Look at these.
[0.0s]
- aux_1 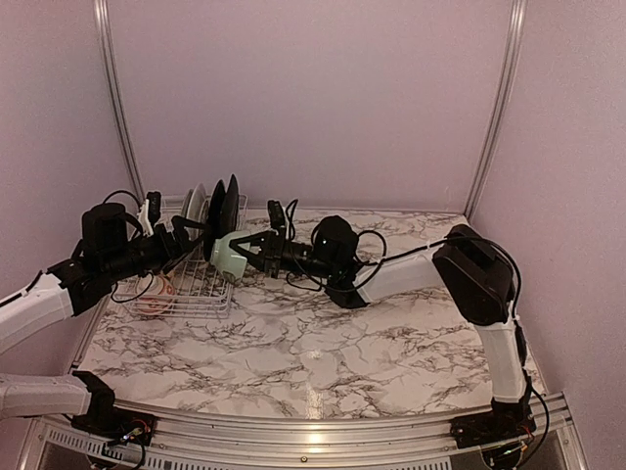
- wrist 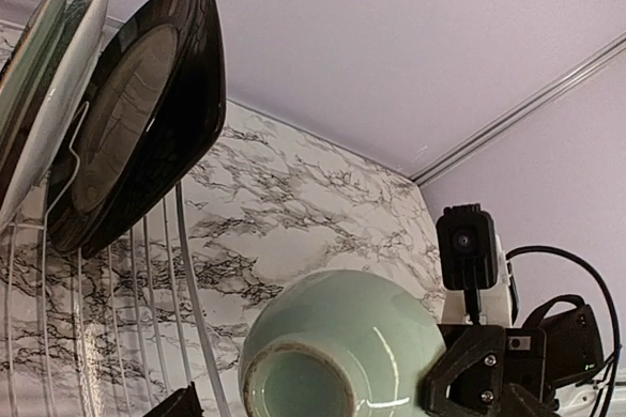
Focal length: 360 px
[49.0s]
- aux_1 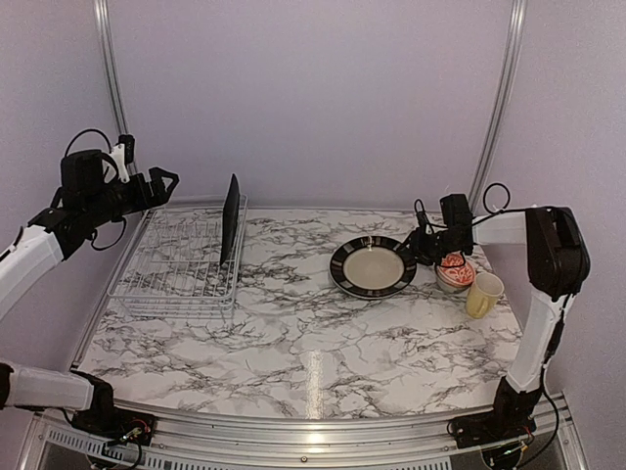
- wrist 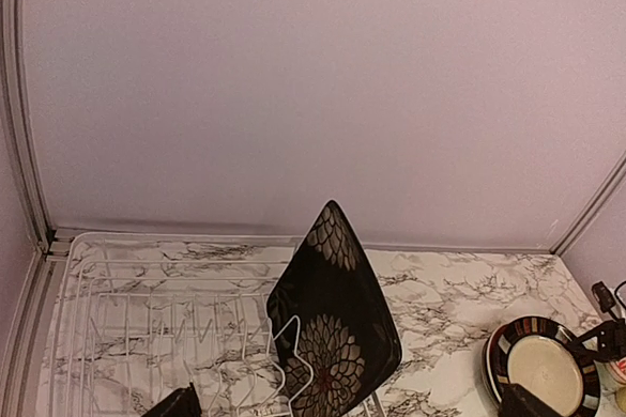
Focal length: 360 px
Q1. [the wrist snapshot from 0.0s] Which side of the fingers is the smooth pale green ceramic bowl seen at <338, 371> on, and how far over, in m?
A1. left: 0.003 m

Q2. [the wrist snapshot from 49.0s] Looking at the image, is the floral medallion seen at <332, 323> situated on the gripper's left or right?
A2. left

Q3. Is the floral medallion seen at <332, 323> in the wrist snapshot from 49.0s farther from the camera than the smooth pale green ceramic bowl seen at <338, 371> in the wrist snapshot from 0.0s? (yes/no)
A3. yes

